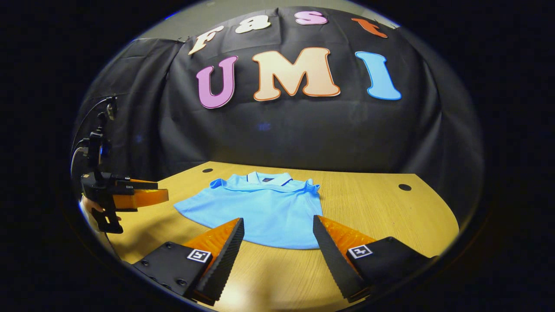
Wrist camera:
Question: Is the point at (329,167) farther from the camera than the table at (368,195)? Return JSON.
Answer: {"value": true}

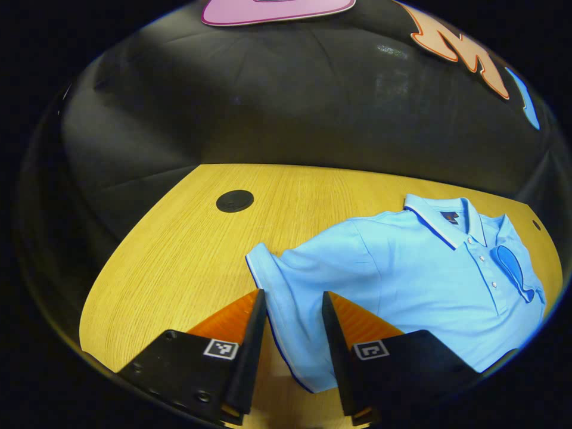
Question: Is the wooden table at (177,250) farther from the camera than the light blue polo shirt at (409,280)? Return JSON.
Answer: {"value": true}

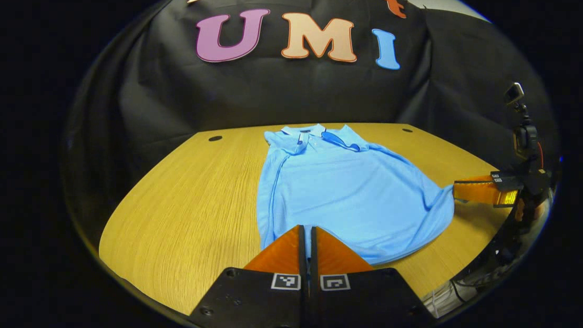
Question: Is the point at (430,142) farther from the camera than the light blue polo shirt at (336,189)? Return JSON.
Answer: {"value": true}

